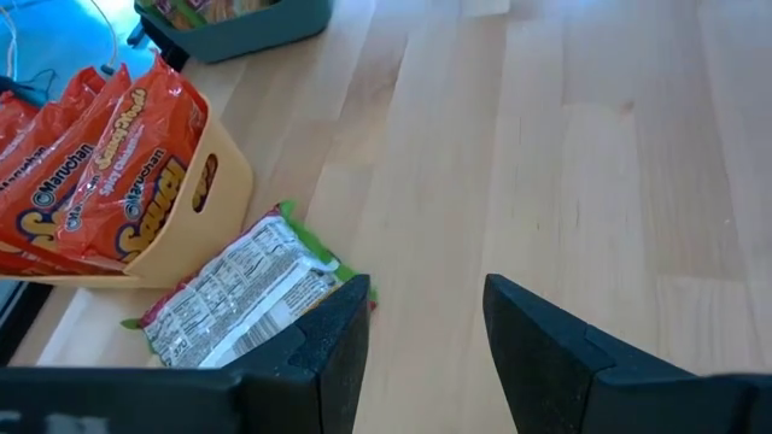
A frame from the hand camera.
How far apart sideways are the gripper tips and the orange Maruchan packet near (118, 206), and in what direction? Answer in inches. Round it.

left 6

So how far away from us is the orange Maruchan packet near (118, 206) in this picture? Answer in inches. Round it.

9

